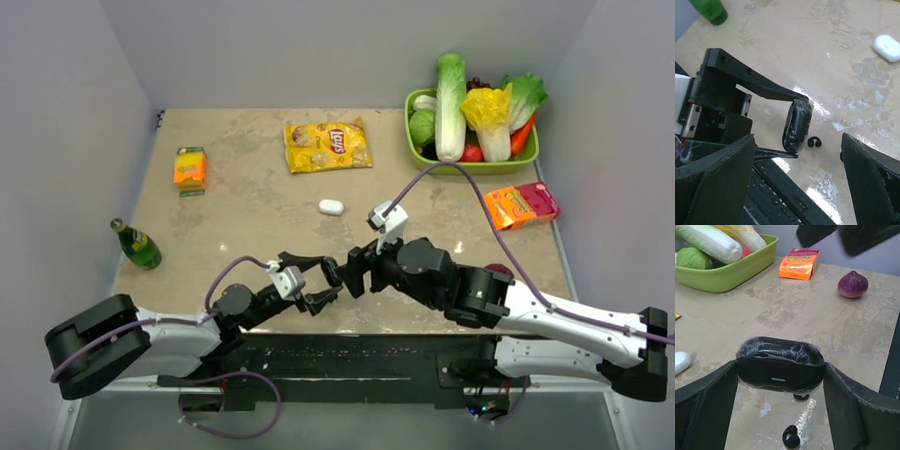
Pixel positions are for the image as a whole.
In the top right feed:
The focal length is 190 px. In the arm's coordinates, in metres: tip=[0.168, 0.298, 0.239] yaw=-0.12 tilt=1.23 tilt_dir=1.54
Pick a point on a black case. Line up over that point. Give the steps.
Black case: pixel (797, 124)
Spot straight below the gripper: (828, 163)
Gap right in the image ≈ -0.015 m
Gap up in the image ≈ 0.028 m
Image right, in the arm's axes = (cos(yaw), sin(yaw)) = (cos(-0.12), sin(-0.12)) = (0.993, -0.120)
Image up, in the arm's axes = (-sin(yaw), cos(yaw)) = (0.120, 0.993)
Move = gap right * image right + gap up * image up = -0.015 * (0.993, -0.120) + 0.028 * (0.120, 0.993) = (-0.012, 0.030) m
Target = tip + move = (0.168, 0.298) + (-0.012, 0.030) = (0.156, 0.328) m
Length of the move = sqrt((-0.012)^2 + 0.030^2) = 0.032 m
Lined up before moving (within 0.02 m)? 0.032 >= 0.02, so no
